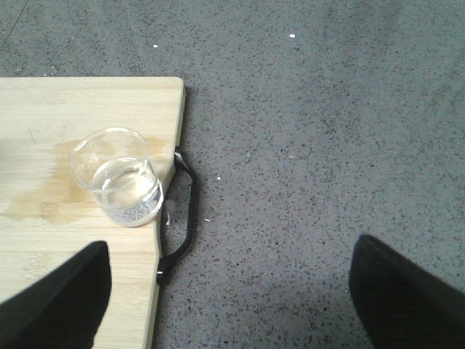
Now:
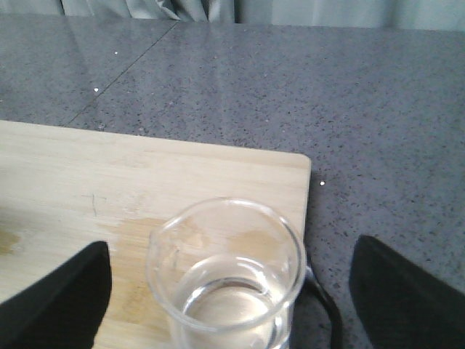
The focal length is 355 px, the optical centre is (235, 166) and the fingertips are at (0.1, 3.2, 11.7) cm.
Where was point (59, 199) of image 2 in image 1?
[6, 137]
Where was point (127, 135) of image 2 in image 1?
[43, 77]
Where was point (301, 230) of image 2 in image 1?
[174, 133]
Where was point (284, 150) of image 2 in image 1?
[168, 72]
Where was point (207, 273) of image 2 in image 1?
[109, 169]
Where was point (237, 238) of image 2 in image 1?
[121, 148]
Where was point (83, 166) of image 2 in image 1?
[15, 109]
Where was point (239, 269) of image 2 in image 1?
[125, 164]
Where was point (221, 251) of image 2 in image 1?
[114, 157]
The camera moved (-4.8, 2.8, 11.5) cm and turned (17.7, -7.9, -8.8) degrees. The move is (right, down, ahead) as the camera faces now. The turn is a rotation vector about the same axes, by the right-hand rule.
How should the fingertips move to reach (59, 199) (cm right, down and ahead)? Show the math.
Same point in image 1: (6, 137)
Lens distortion: small
Without the rotation = (6, 137) rotated by (-17.7, 7.9, 8.8) degrees = (67, 217)
Parallax in y = 217 - 199 = 18 px
Pixels from centre = 217 - 166 = 51 px
Depth = (focal length × move down - pixels from centre × move ahead) / parallax = (355 × 2.8 - 51 × 11.5) / 18 = (994 - 586.5) / 18 = 407.5 / 18 = 22.6 cm
Right of the camera ≈ -11.1 cm
Down from the camera ≈ 2.1 cm
Offset = (right, down, depth) - fingertips = (-11.1, 2.1, 22.6) - (0.1, 3.2, 11.7) = (-11.2, -1.1, 10.9) cm
Is that point where the fingertips would close? no
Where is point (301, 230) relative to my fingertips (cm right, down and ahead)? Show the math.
Same point in image 1: (174, 133)
Lens distortion: small
Without the rotation = (174, 133) rotated by (-17.7, 7.9, 8.8) degrees = (220, 238)
Parallax in x = 220 - 301 = -81 px
Pixels from centre = 220 - 235 = -15 px
Depth = (focal length × move right - pixels from centre × move ahead) / parallax = (355 × (-4.8) - (-15) × 11.5) / (-81) = (-1704 - (-172.5)) / (-81) = -1531.5 / (-81) = 18.9 cm
Right of the camera = (x - centre x) × depth / focal length = (301 - 235) × 18.9 / 355 = 3.5 cm
Down from the camera = (y - centre y) × depth / focal length = (230 - 166) × 18.9 / 355 = 3.4 cm
Offset = (right, down, depth) - fingertips = (3.5, 3.4, 18.9) - (0.1, 3.2, 11.7) = (3.4, 0.2, 7.2) cm
Is that point where the fingertips would close? no
